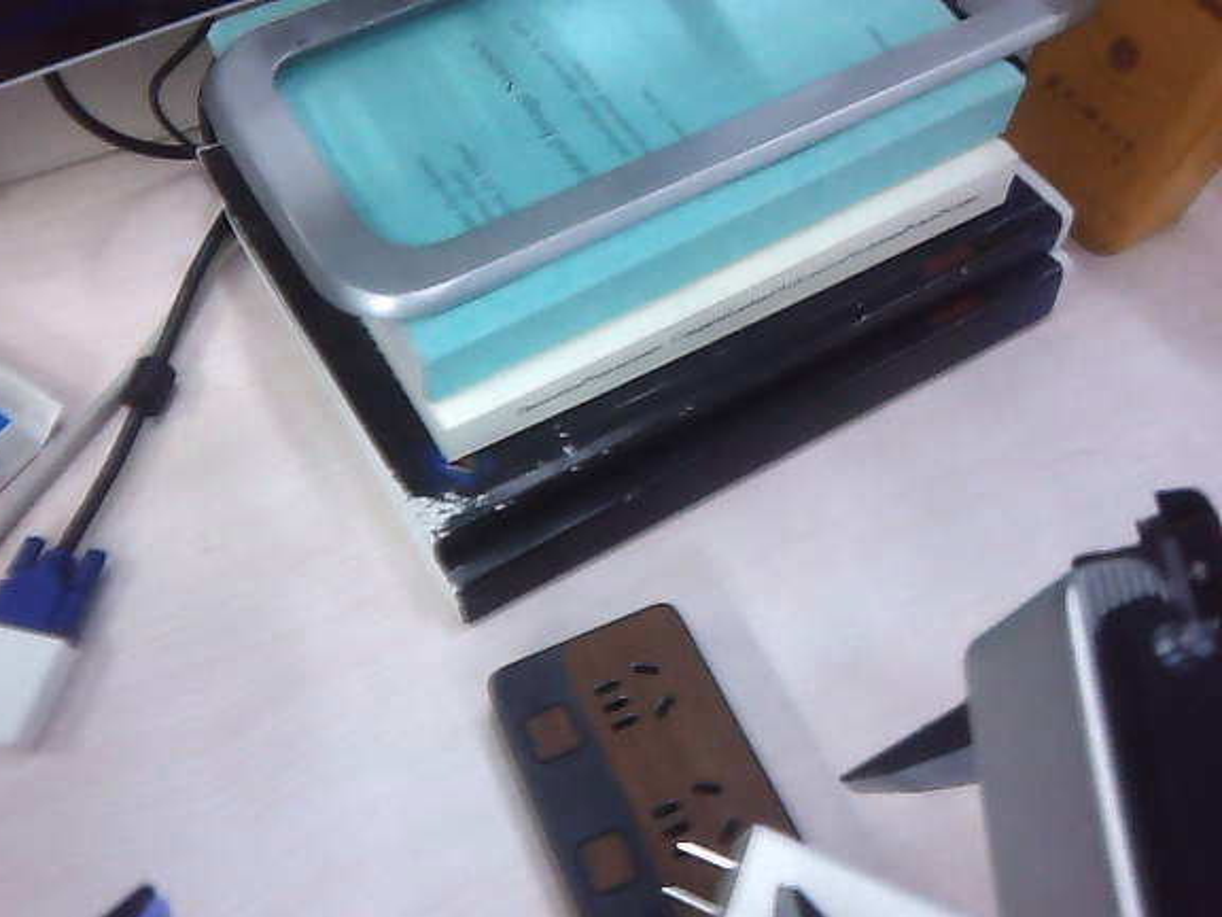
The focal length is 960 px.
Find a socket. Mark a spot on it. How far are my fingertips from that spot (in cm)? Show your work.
Where the fingertips would meet: pixel (467, 898), depth ≈ 9.5 cm
Socket: pixel (635, 758), depth ≈ 30.2 cm
Forward = object depth − fingertip depth = 30.2 − 9.5 = 20.7 cm
Right of the fingertips ≈ 3.2 cm
Down from the fingertips ≈ 3.9 cm
Distance = √(forward² + right² + down²) = √(20.7² + 3.2² + 3.9²) = 21.3 cm
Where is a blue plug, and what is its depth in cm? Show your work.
Position in the image: (45, 593)
Edges: (31, 629), (49, 550)
Span in the image = √((49 − 31)² + (629 − 550)²) = 81 px
Real span ≈ 3.0 cm
Distance = focal length × real span ÷ span in the image = 960 × 3.0 ÷ 81 = 35.6 cm
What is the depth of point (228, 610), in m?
0.36
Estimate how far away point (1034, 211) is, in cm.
39.1
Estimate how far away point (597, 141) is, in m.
0.34
